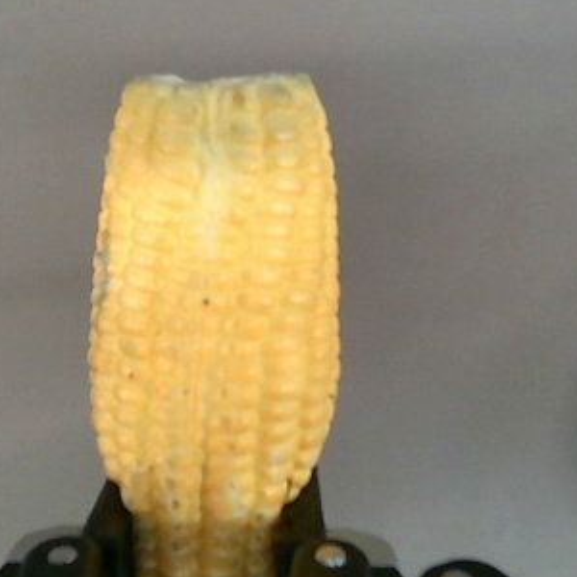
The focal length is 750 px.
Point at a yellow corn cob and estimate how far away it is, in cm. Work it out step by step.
Position in the image: (214, 347)
Edge pixels: (93, 381), (335, 381)
Span in pixels = 335 - 93 = 242 px
Real span: about 4.2 cm
Depth = focal length * real span / span in pixels = 750 * 4.2 / 242 = 13.0 cm
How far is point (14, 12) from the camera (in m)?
0.307
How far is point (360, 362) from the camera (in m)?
0.421
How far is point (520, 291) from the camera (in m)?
0.443
